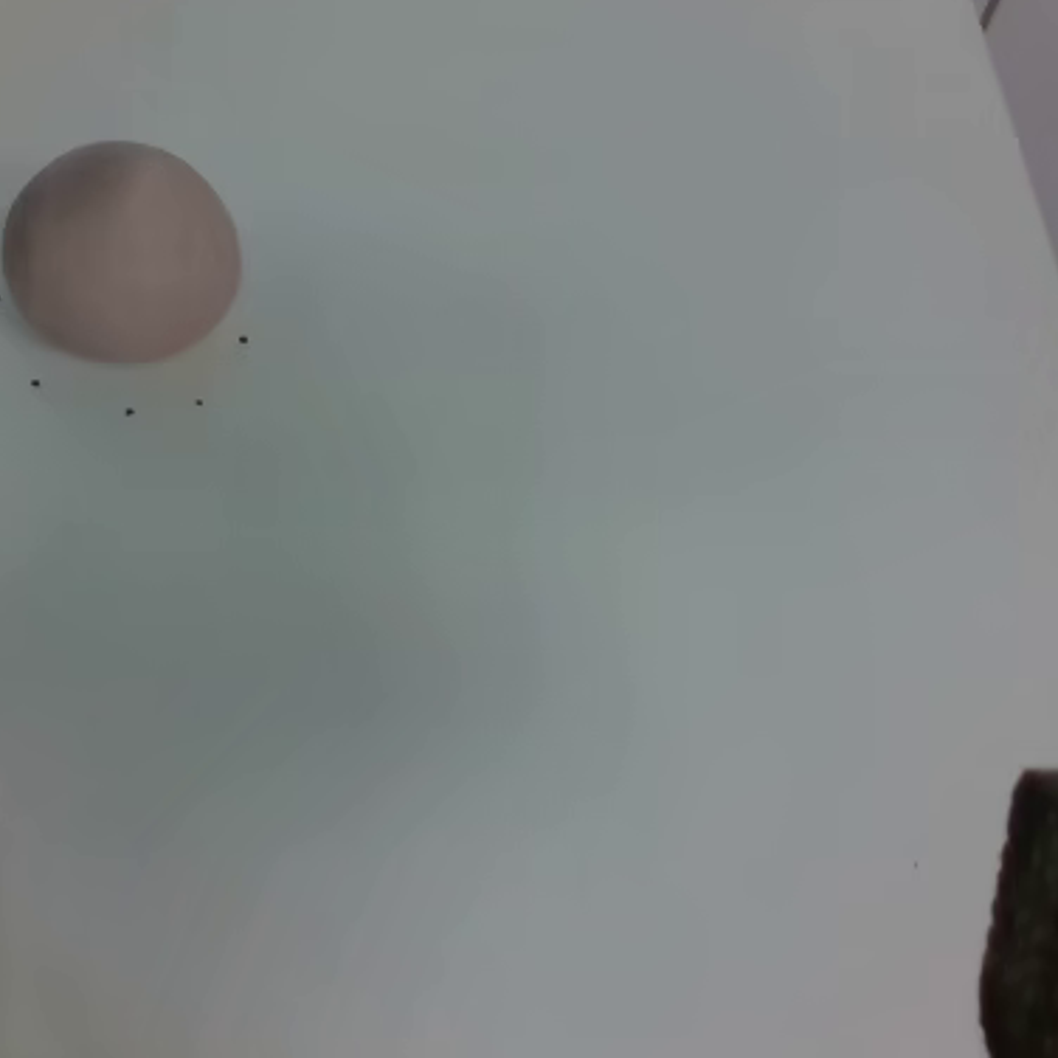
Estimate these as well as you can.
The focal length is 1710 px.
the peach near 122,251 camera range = 17.0 inches.
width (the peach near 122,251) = 2.5 inches.
